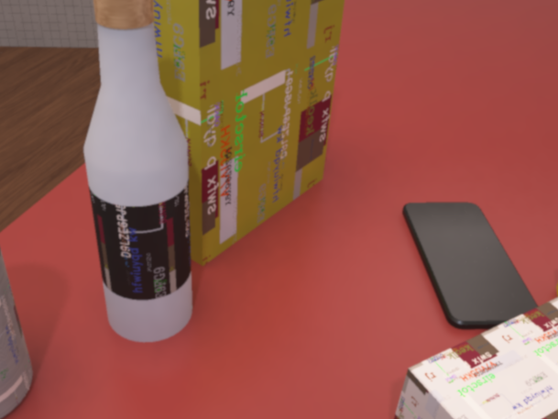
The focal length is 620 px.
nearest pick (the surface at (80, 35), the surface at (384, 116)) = the surface at (384, 116)
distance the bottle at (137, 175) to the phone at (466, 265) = 283 millimeters
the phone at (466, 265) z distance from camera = 497 millimeters
